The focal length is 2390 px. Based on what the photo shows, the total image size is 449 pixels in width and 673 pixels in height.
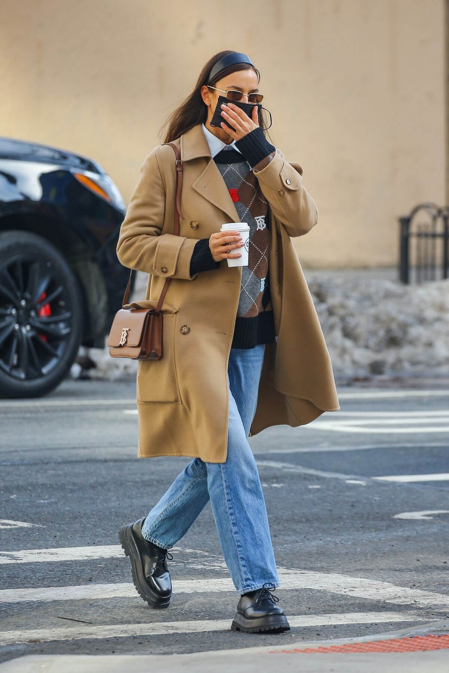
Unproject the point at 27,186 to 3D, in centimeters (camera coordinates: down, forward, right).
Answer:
(-104, 1652, -137)

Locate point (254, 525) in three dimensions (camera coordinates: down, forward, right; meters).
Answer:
(0.56, 7.05, 0.09)

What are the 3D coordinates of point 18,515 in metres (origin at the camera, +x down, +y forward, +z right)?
(0.76, 10.15, -0.87)

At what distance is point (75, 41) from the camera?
37562 millimetres

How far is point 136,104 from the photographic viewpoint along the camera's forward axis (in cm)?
3825

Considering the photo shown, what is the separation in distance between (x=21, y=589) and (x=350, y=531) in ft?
7.81

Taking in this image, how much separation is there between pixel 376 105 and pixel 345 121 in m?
0.65

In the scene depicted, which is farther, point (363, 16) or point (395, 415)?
point (363, 16)

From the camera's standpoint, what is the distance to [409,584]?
8.16 m

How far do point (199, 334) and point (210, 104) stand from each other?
81 cm

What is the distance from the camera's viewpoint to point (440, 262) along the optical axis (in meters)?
38.9

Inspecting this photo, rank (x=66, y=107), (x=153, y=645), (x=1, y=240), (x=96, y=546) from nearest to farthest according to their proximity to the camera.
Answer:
(x=153, y=645)
(x=96, y=546)
(x=1, y=240)
(x=66, y=107)

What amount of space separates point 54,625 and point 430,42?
3353 cm

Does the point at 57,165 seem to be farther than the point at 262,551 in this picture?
Yes

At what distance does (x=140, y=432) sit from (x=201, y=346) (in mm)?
470

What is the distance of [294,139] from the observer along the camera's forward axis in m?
39.2

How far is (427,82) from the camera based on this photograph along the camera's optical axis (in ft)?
131

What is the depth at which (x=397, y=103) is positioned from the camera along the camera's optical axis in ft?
130

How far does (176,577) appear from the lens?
830 cm

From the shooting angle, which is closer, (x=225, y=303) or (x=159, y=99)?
(x=225, y=303)

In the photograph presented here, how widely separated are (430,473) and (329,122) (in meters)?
26.9

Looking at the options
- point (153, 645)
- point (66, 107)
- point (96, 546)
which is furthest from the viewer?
point (66, 107)

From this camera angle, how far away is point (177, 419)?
7.26 metres
